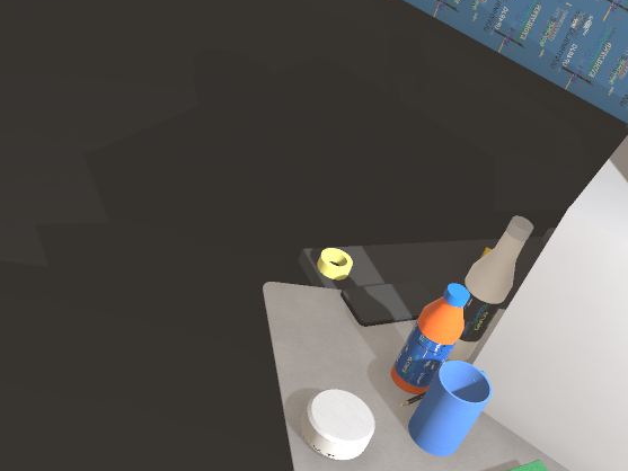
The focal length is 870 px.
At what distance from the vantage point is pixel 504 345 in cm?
109.6

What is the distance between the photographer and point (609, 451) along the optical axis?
1.075 metres

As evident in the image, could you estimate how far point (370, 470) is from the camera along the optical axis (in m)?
1.019

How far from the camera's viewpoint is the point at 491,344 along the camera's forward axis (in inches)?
43.57

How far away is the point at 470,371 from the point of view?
106.7 centimetres

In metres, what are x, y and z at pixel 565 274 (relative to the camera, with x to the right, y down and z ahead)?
(0.296, 0.046, 1.013)

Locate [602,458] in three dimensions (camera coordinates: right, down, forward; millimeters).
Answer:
(366, 283, 1085)

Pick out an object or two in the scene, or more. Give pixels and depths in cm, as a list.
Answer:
- mug (448, 411): 102.5 cm
- bottle (489, 286): 113.5 cm
- can (337, 424): 101.2 cm

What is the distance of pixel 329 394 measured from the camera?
104.4cm

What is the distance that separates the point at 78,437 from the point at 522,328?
1.215 meters

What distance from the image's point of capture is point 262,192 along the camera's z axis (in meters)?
2.891

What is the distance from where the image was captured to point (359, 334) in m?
1.199
